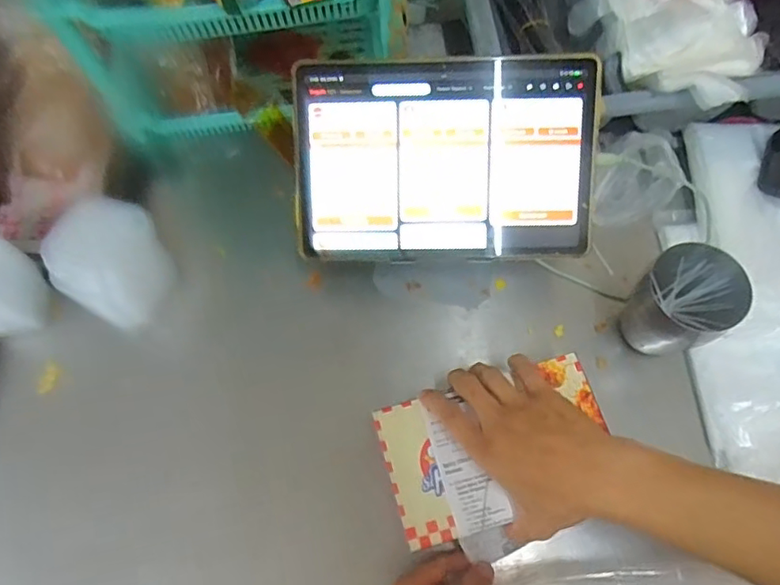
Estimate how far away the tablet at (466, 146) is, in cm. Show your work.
Edge pixels: (295, 160), (595, 152)
True size ≈ 25.8 cm
Size in pixels = √((595 - 295)² + (160 - 152)²) = 300 px
Focal length ≈ 570 px
Distance from the camera = focal length × true size / size in pixels = 570 × 25.8 / 300 = 49.0 cm
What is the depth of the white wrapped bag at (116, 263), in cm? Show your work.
Edge pixels: (58, 219), (168, 292)
True size ≈ 12.0 cm
Size in pixels = √((168 - 58)² + (292 - 219)²) = 132 px
Distance from the camera = focal length × true size / size in pixels = 570 × 12.0 / 132 = 51.8 cm
